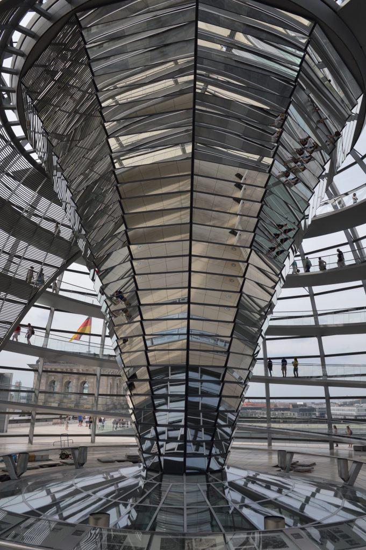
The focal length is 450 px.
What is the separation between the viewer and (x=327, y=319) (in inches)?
1192

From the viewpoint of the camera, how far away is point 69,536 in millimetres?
6285

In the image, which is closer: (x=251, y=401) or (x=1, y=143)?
(x=1, y=143)

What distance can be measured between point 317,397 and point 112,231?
22.8 meters

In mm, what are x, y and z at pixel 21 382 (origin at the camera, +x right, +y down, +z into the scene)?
(-11077, 7403, 30953)

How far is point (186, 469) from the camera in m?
14.1

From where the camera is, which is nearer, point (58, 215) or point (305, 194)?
point (305, 194)

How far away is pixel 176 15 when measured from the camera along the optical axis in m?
11.3

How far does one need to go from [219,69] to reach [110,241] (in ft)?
21.0

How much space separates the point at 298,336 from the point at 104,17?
27.5 m

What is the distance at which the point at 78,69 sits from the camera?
41.5 ft

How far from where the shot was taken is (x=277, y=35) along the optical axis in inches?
463

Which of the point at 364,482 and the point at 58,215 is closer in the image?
the point at 364,482

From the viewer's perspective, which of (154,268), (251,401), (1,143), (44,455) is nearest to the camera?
(154,268)

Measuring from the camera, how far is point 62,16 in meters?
11.9

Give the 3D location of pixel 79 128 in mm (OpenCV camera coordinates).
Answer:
(-3243, -4579, 14086)

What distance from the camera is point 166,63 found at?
1195 cm

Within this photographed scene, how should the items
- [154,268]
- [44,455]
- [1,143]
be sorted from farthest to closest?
[44,455] > [1,143] > [154,268]

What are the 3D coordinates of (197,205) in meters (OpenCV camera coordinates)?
(0.44, -2.12, 13.80)

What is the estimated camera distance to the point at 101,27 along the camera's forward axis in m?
11.7

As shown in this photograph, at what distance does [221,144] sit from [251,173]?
1283 mm

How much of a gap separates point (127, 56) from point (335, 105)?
6.71 metres

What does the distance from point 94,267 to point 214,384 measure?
6.18m
